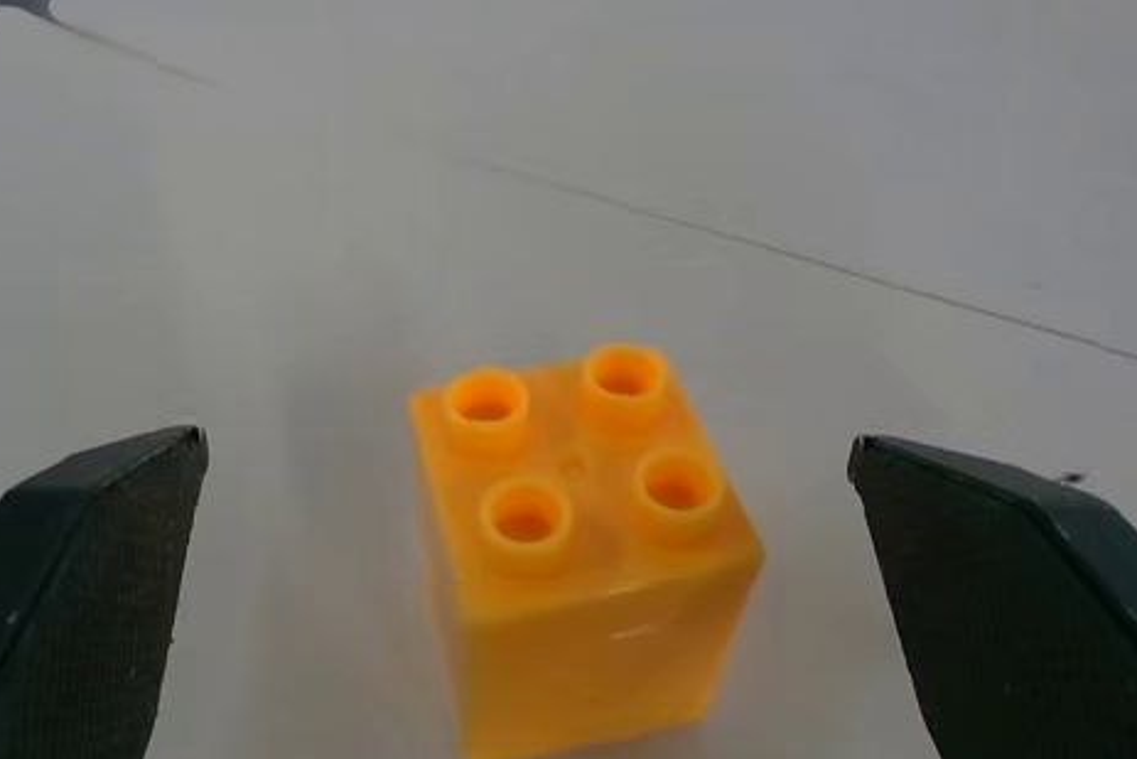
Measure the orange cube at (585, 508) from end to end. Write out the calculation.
Physical size ≈ 4.8 cm
Opposite edges: (559, 365), (629, 737)
Size in the image = √((629 - 559)² + (737 - 365)²) = 379 px
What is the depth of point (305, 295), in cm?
19.1
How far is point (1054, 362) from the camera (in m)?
0.17
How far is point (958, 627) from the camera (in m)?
0.08
